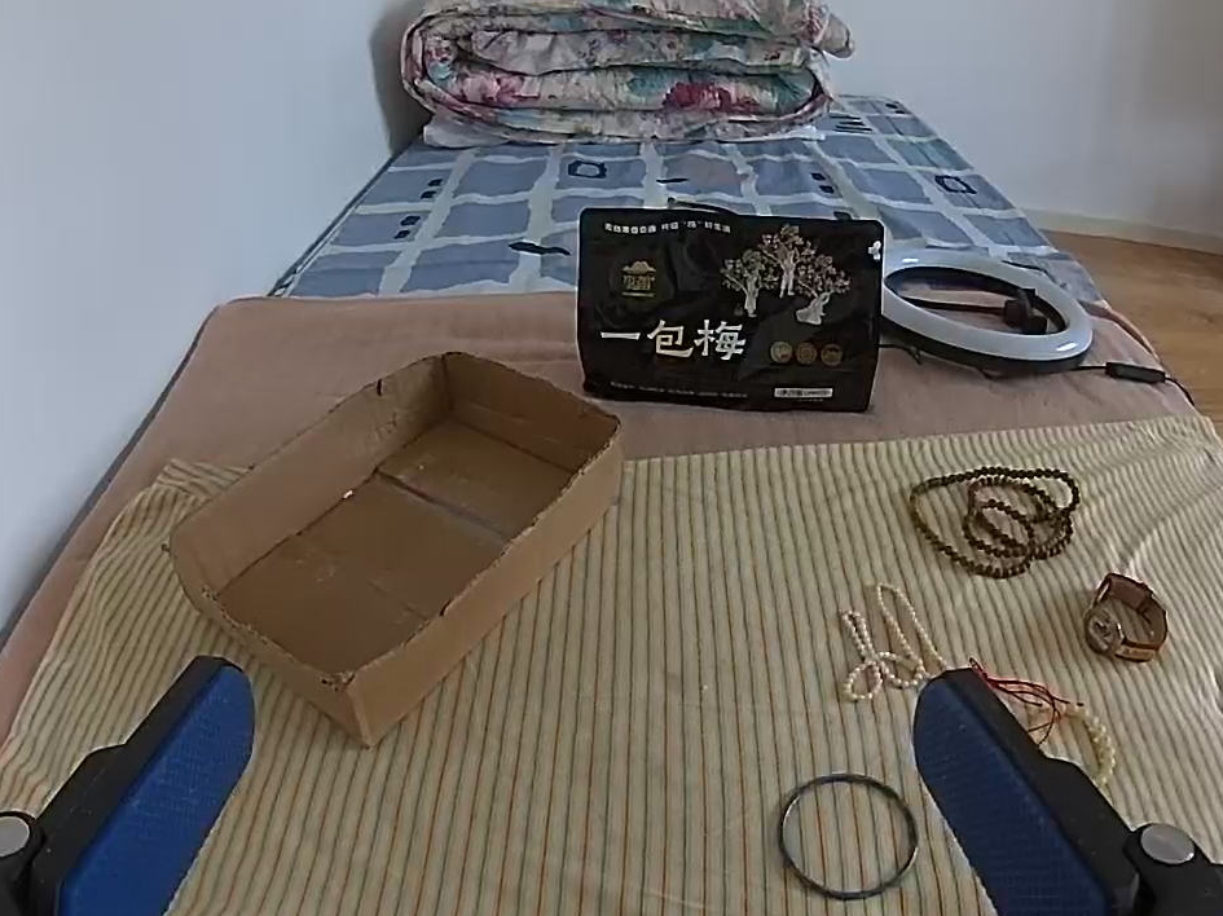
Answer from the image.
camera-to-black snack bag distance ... 0.606 m
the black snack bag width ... 0.147 m
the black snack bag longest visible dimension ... 0.235 m
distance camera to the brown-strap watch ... 0.417 m
